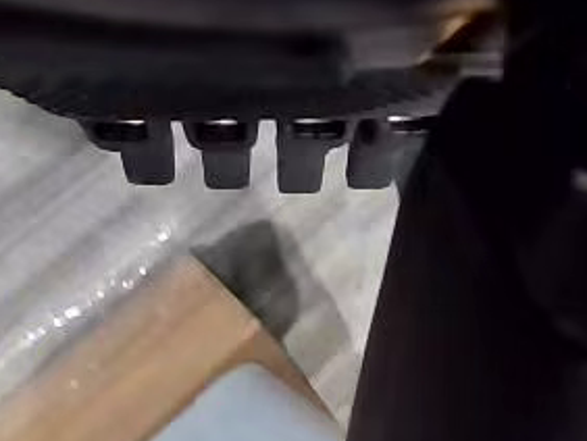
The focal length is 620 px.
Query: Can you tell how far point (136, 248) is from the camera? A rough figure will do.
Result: Approximately 30 in.
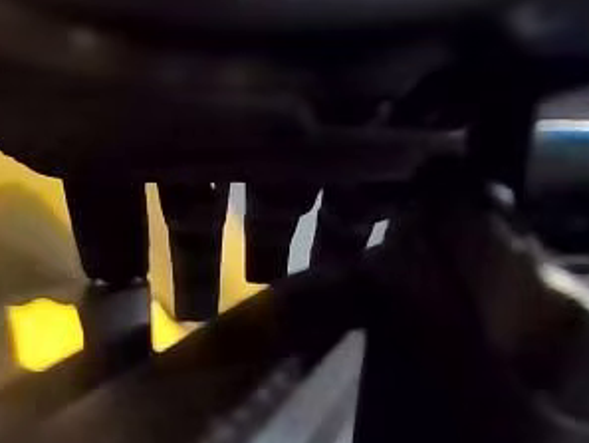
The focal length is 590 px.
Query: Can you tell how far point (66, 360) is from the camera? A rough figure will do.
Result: Approximately 4 in.
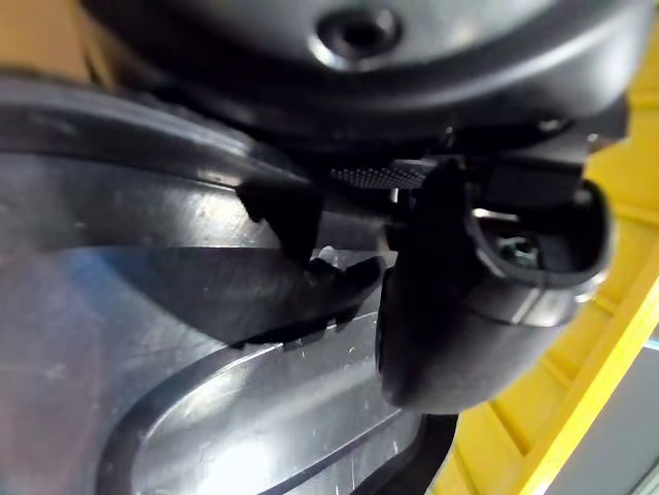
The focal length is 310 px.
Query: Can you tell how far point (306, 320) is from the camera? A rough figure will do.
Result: Approximately 4 in.
